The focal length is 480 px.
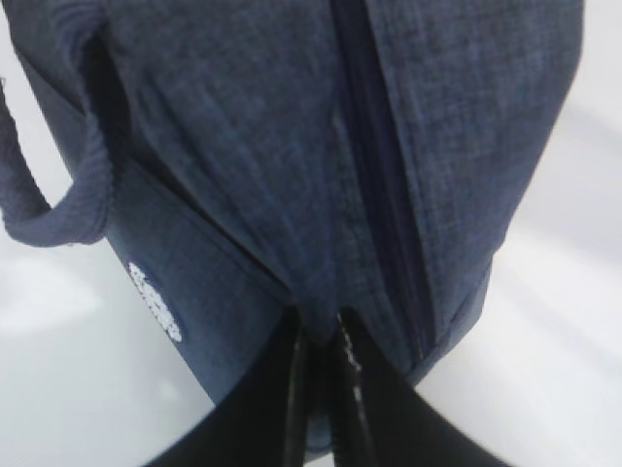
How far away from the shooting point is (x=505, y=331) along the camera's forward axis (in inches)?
10.44

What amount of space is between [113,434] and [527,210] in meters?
0.272

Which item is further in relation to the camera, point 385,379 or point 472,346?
point 472,346

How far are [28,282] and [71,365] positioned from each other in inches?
2.25

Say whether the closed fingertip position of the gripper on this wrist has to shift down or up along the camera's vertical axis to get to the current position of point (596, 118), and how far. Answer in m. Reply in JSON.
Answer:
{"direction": "up", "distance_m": 0.107}

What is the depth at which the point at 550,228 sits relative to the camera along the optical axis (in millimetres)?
307

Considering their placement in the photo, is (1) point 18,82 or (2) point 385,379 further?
(1) point 18,82

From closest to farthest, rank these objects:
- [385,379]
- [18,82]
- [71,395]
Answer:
1. [385,379]
2. [71,395]
3. [18,82]

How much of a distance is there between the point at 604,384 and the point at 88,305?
0.906 feet

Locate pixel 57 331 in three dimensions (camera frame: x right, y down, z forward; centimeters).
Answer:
(-13.3, 6.0, 25.3)

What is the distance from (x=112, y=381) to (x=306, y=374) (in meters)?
0.191

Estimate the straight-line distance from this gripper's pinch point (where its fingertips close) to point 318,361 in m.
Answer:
0.020

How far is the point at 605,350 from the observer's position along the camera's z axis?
0.261 metres

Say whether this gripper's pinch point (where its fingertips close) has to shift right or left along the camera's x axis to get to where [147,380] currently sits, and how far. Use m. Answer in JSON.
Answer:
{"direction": "left", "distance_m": 0.085}

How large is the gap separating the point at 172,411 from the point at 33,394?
0.068 meters

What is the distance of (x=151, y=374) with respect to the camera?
24.4cm

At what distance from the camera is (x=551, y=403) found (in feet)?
0.799

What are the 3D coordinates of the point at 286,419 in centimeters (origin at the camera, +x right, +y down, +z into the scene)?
(-0.4, 3.1, 7.5)

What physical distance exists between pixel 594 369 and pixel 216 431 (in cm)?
25.3

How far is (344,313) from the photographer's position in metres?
0.110

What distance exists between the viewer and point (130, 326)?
257 millimetres

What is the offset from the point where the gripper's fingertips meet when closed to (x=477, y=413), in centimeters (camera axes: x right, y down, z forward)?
(8.0, 6.6, 11.9)

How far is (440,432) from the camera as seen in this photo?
0.069 meters

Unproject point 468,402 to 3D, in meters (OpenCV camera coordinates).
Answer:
(0.079, 0.093, 0.243)

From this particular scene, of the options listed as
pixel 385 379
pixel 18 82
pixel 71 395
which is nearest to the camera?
pixel 385 379

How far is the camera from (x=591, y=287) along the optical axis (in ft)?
0.931

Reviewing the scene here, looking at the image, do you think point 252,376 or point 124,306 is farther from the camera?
point 124,306
